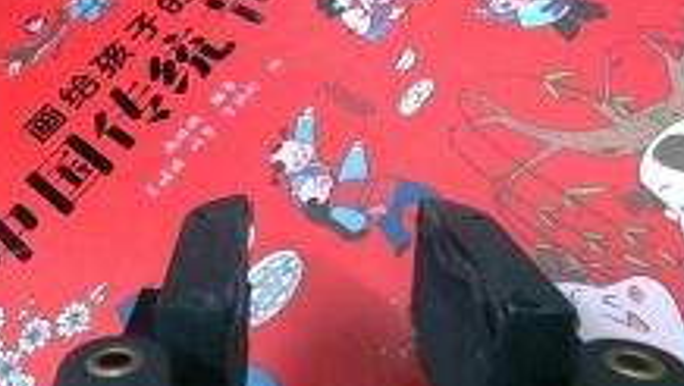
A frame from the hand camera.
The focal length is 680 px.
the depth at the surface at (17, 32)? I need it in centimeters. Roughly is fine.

I'd estimate 17 centimetres.

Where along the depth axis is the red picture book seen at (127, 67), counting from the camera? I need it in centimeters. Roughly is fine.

The camera is 16 centimetres from the red picture book seen at (127, 67).

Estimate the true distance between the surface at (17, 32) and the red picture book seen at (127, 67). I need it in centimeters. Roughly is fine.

That's roughly 4 centimetres.

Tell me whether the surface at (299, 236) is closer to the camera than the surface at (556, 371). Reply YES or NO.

NO

